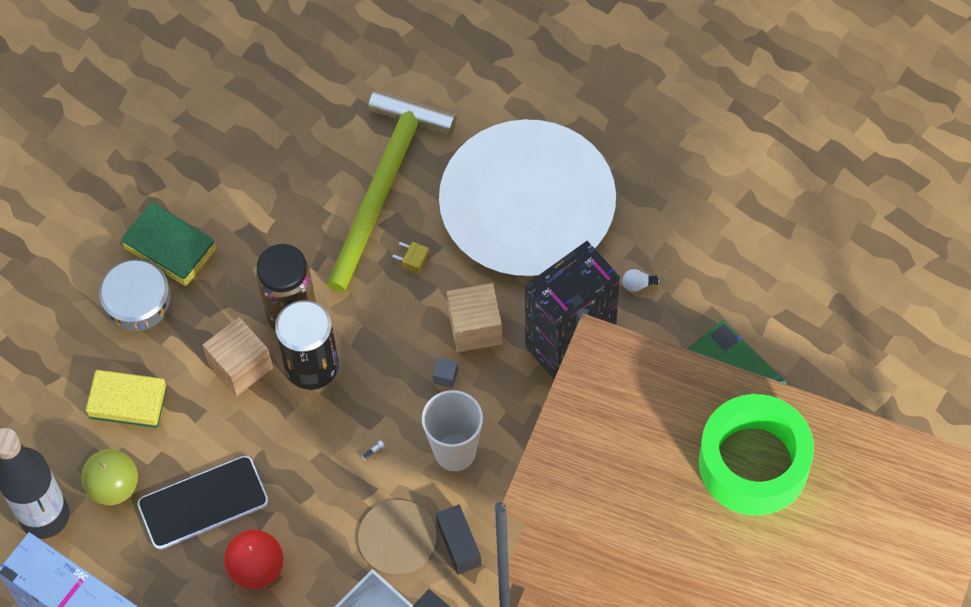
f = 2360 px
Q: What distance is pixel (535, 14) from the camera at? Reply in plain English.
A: The depth is 3.08 metres.
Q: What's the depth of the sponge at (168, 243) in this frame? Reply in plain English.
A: 2.92 metres or so.
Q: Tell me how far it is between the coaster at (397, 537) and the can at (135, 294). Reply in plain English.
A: Approximately 0.44 metres.
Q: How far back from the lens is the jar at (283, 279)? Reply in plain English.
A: I'd estimate 2.77 metres.
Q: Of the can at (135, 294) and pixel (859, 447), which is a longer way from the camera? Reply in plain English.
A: The can at (135, 294), it's more distant.
